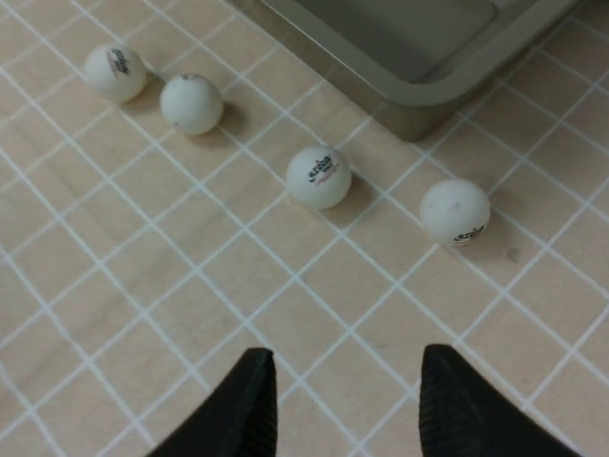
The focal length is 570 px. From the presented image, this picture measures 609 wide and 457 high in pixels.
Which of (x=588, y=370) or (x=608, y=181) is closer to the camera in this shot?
(x=588, y=370)

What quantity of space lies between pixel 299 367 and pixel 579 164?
21.9cm

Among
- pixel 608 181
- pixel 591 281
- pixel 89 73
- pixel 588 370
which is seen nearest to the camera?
pixel 588 370

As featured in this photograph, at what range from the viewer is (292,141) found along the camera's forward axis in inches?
15.33

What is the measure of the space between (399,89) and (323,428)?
18.1 centimetres

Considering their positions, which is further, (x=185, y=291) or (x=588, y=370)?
(x=185, y=291)

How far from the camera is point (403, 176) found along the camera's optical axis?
1.217 ft

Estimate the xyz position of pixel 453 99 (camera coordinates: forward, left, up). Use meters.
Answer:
(0.288, -0.075, 0.065)

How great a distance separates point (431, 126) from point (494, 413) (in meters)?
0.298

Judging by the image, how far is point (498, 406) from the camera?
3.48 inches

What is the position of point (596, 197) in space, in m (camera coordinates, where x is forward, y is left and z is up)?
(0.352, -0.181, 0.020)

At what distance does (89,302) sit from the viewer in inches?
13.54

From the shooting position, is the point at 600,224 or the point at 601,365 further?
the point at 600,224

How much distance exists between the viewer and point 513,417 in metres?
0.085

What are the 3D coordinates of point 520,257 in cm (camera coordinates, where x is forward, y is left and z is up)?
(33.8, -12.9, -1.7)

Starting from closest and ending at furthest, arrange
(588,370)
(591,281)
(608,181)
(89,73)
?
(588,370) → (591,281) → (608,181) → (89,73)

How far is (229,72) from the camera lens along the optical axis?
42.2 centimetres

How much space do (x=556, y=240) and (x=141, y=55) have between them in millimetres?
317

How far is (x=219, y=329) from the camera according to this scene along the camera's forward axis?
33.1 centimetres

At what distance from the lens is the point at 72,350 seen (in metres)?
0.331

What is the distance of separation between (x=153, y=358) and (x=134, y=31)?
0.258m

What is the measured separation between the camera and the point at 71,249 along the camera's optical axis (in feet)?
1.186

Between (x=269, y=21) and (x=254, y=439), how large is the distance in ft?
1.218
